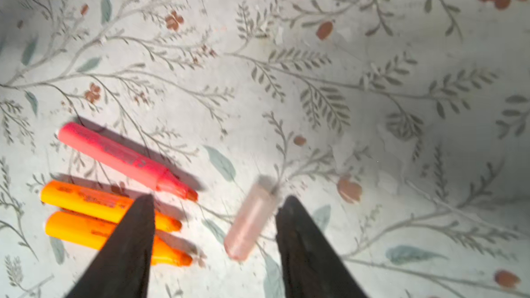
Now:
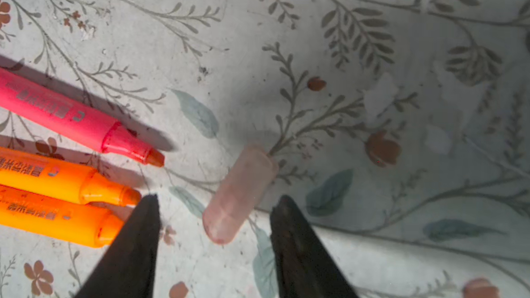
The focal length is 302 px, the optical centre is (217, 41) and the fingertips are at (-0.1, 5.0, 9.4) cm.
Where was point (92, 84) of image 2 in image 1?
[150, 142]
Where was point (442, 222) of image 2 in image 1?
[399, 248]
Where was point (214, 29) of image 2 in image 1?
[230, 102]
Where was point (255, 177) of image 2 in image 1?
[260, 209]
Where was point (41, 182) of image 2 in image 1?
[115, 212]
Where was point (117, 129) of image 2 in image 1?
[166, 174]
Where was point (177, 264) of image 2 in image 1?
[208, 284]
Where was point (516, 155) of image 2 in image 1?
[444, 193]
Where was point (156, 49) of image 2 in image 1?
[193, 117]
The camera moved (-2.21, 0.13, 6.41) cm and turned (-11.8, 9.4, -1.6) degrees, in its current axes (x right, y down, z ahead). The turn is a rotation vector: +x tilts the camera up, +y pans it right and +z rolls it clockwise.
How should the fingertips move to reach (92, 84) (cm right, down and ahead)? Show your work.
In image 1: (150, 142)
Lens distortion: small
Corrected for the turn = (150, 142) rotated by (11.8, -9.4, 1.6) degrees = (98, 77)
Shift in y = 77 - 84 = -7 px, too small to triangulate
Depth by eye: about 14.4 cm
Right of the camera: about -6.0 cm
Down from the camera: about 1.9 cm
From the fingertips = (right, down, depth) - fingertips = (-6.0, 1.9, 14.4) - (-0.1, 5.0, 9.4) = (-5.9, -3.1, 5.0) cm
Would closing now pinch that exact spot? no
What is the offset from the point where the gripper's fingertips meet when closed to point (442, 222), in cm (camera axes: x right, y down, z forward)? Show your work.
In image 1: (399, 248)
Lens distortion: small
Corrected for the turn = (399, 248) rotated by (11.8, -9.4, 1.6) degrees = (319, 159)
Shift in x = 319 - 442 = -123 px
Pixels from centre = 319 - 217 = 102 px
Depth = (focal length * move right - pixels from centre * move ahead) / shift = (302 * (-2.21) - 102 * 6.41) / (-123) = (-667.42 - 653.82) / (-123) = -1321.24 / (-123) = 10.7 cm
Right of the camera: about 8.1 cm
Down from the camera: about 6.0 cm
From the fingertips = (right, down, depth) - fingertips = (8.1, 6.0, 10.7) - (-0.1, 5.0, 9.4) = (8.2, 1.0, 1.3) cm
Would closing now pinch that exact spot? no
